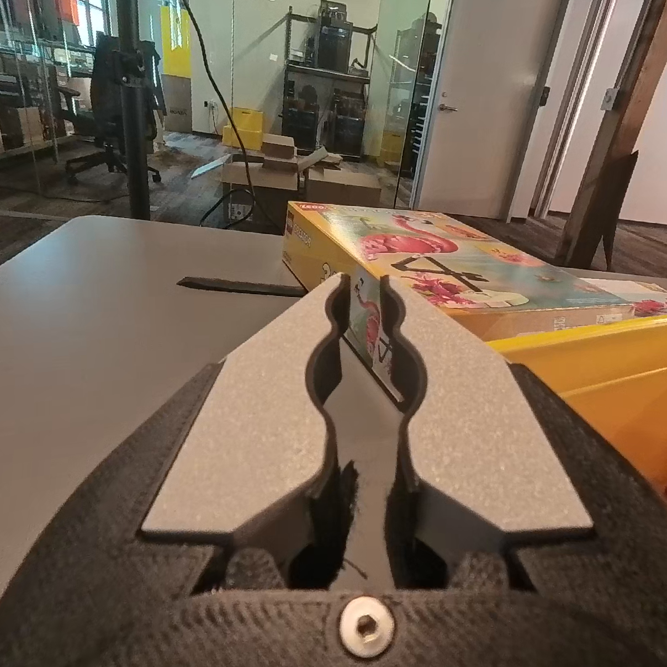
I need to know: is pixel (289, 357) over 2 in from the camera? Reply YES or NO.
YES.
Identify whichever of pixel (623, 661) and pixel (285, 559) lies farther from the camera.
Pixel (285, 559).
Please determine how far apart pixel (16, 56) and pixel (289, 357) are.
About 176.3 in.
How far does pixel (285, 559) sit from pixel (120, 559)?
About 0.9 in.
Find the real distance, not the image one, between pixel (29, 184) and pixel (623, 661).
About 155.2 in.
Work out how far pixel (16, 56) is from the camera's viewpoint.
About 134.1 in.
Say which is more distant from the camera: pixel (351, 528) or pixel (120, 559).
Pixel (351, 528).
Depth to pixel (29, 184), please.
About 127.0 in.
